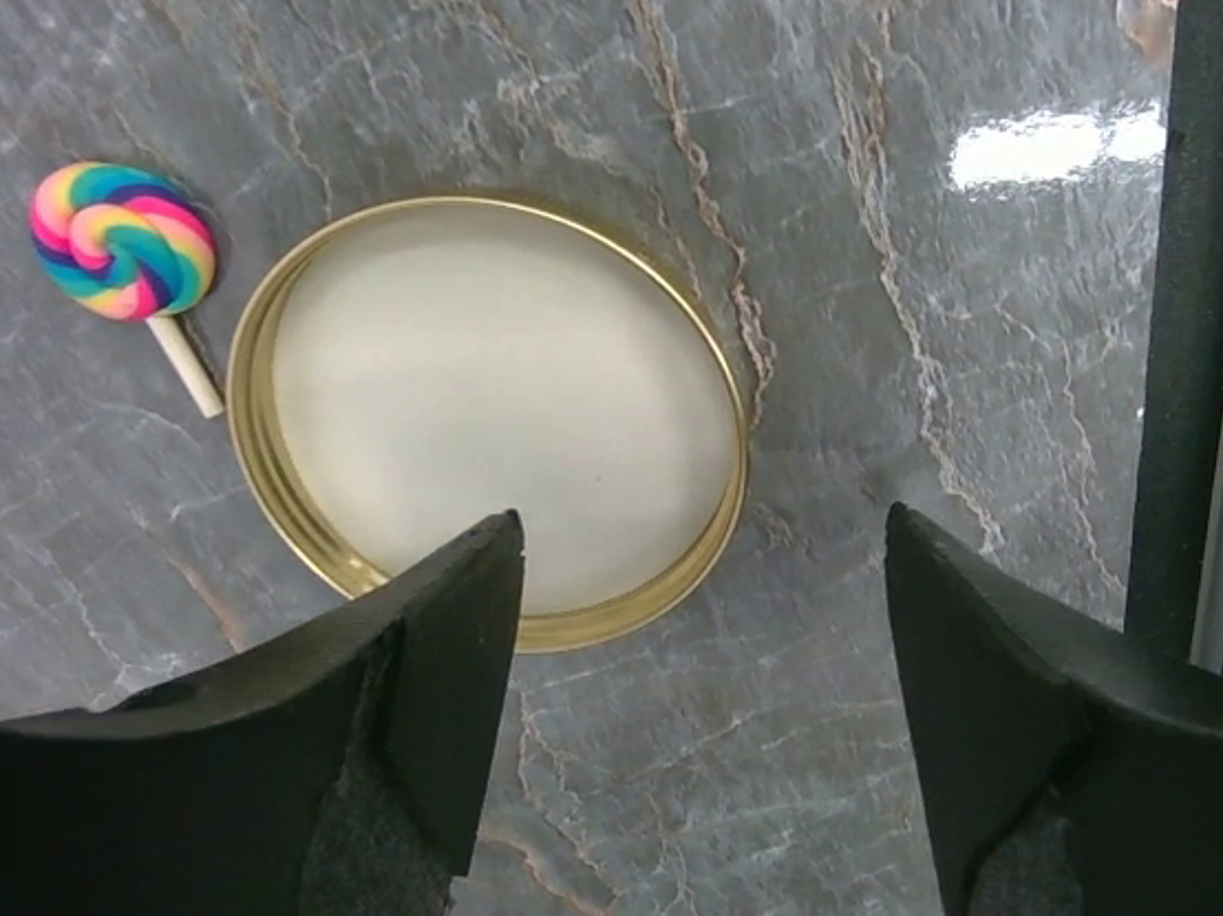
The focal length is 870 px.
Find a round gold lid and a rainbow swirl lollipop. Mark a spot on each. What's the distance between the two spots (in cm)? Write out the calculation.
Round gold lid: pixel (491, 422), depth ≈ 15.0 cm
Rainbow swirl lollipop: pixel (124, 246), depth ≈ 13.5 cm
Difference in the image plane ≈ 6.1 cm
Depth difference = 15.0 − 13.5 = 1.5 cm
Straight-line distance = √(difference in the image plane² + depth difference²) = √(6.1² + 1.5²) = 6.3 cm
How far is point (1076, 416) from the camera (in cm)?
14.8
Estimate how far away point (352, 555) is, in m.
0.16
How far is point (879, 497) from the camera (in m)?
0.16
